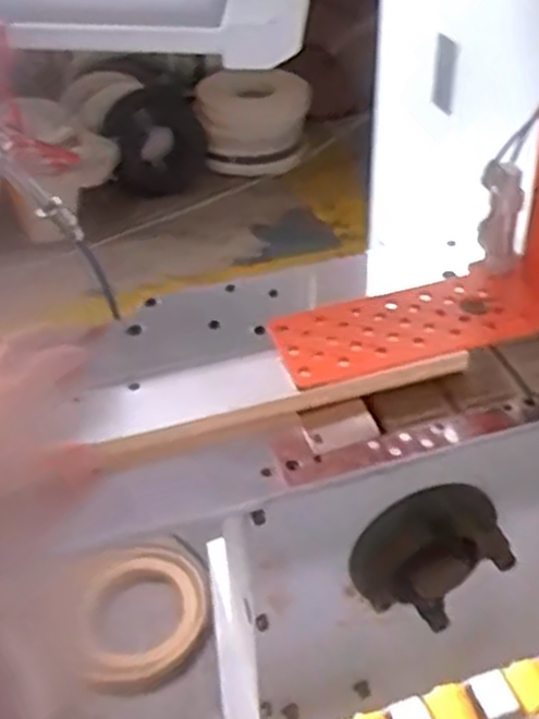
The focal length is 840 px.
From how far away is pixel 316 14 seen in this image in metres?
2.696

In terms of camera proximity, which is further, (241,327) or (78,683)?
(78,683)

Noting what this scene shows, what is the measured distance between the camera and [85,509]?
66.3cm

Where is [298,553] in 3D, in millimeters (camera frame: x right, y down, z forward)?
(24, 151, 709)

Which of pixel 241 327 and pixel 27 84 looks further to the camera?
pixel 27 84

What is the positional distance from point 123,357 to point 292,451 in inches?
6.29

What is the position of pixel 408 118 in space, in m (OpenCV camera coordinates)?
(0.207, -0.358, 1.202)

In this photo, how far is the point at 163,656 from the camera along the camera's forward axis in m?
1.466

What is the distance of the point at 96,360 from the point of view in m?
0.710

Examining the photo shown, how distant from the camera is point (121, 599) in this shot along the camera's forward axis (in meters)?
1.606

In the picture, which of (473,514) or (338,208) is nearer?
(473,514)

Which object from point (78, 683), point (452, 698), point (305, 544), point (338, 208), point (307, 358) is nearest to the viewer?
point (452, 698)

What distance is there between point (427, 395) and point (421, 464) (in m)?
0.058

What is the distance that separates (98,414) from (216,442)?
3.70 inches

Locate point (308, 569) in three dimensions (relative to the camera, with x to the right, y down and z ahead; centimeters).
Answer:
(3.3, 16.6, 72.5)

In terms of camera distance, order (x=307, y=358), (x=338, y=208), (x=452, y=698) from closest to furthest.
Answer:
(x=452, y=698) < (x=307, y=358) < (x=338, y=208)

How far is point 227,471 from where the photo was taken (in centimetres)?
69.2

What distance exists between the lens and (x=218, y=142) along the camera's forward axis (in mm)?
2633

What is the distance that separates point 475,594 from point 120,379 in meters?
0.388

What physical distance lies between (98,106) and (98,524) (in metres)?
2.232

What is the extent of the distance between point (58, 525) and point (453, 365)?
0.331 meters

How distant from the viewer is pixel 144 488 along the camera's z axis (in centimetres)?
67.8

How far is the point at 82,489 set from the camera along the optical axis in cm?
65.7
